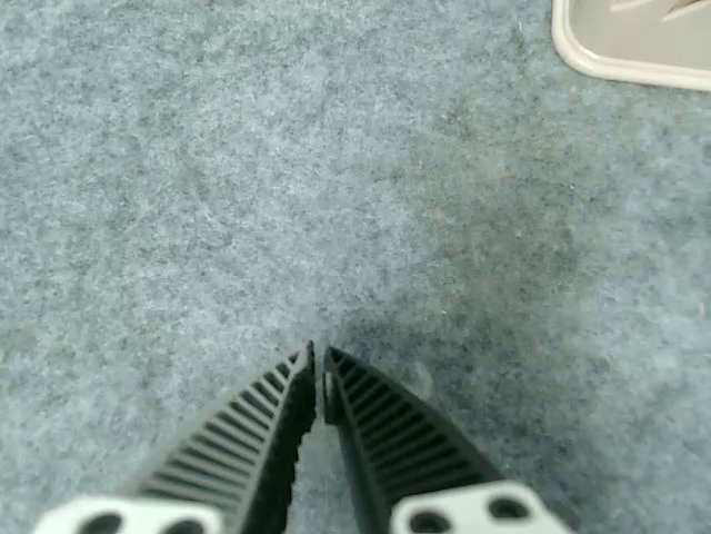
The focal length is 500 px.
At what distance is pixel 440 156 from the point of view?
177 millimetres

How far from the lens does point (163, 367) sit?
6.06 inches

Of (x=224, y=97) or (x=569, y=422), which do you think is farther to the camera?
(x=224, y=97)

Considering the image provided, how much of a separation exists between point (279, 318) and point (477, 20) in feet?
0.448

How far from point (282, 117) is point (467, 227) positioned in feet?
0.251

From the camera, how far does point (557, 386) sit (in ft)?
0.506

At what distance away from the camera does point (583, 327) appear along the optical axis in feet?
0.523

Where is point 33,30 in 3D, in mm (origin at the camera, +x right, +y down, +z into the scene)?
(-122, -91, 191)

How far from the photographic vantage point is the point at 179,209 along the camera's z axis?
0.170m

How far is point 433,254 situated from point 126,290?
100 millimetres

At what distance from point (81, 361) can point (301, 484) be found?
7.7 cm

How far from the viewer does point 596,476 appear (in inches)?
5.79

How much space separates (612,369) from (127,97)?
0.620ft

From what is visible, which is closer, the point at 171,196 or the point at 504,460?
the point at 504,460

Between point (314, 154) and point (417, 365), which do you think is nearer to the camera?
point (417, 365)

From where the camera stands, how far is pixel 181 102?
0.597 feet

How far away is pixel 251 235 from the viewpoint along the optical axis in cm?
16.7

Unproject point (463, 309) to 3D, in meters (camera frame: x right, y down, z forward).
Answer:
(0.035, 0.013, 0.161)

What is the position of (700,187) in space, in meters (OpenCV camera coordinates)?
(0.120, -0.028, 0.174)

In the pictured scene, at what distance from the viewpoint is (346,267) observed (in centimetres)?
16.4

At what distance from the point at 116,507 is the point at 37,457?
98 millimetres
